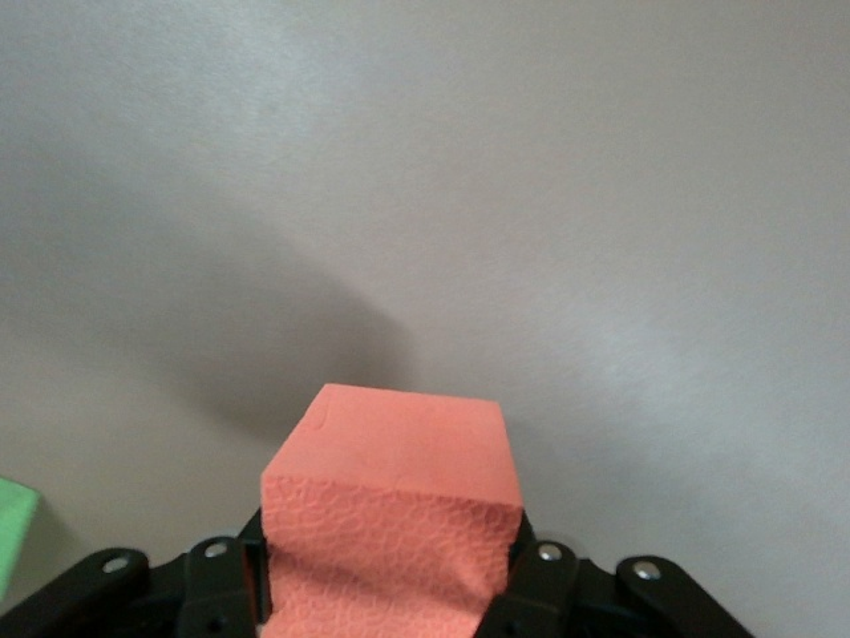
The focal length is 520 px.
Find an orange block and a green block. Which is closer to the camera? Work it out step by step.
Orange block: at (393, 501), depth ≈ 11.4 cm
Green block: at (21, 499), depth ≈ 22.8 cm
Comparison: 11.4 < 22.8
Answer: orange block
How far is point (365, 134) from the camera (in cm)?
21.4
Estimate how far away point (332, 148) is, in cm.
21.5
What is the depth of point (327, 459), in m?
0.122
